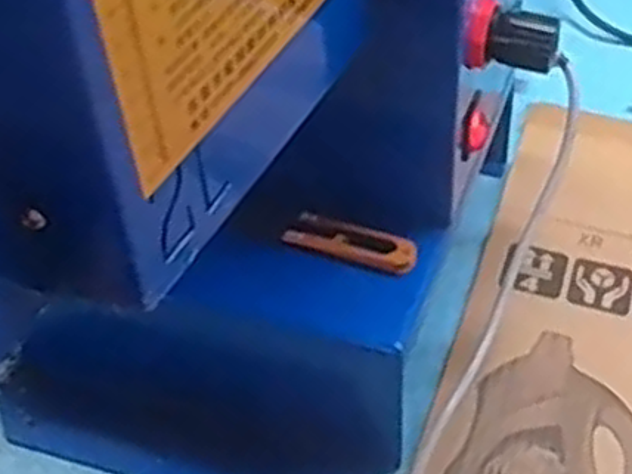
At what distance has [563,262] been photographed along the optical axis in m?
0.612

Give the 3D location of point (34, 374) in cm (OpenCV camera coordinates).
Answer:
(-15.7, 7.7, 59.1)

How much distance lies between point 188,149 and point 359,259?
202 millimetres

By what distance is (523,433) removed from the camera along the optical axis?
52.9cm

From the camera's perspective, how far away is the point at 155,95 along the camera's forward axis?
29.7 cm

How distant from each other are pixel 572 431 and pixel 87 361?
0.276 meters

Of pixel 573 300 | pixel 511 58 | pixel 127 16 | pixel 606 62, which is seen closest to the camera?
pixel 127 16

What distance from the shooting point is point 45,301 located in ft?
1.111

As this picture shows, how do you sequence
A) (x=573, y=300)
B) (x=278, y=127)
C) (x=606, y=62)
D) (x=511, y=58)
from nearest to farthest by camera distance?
1. (x=278, y=127)
2. (x=511, y=58)
3. (x=573, y=300)
4. (x=606, y=62)

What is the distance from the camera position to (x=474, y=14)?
45.0cm

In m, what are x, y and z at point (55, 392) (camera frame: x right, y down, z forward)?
(-0.145, 0.086, 0.585)

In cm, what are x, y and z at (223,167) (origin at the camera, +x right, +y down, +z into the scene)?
(-3.2, -2.4, 34.8)

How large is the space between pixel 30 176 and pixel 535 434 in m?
0.329

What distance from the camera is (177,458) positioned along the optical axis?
21.98 inches

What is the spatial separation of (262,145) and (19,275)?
0.313 feet

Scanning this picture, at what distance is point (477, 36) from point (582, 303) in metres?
0.209

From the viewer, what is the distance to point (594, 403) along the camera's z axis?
21.26 inches

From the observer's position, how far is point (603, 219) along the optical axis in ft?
2.073

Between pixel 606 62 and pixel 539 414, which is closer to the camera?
pixel 539 414

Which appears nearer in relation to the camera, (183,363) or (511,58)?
(511,58)

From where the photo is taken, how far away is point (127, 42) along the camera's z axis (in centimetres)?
27.5

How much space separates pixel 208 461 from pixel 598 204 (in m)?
0.295

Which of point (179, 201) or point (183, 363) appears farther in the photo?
point (183, 363)
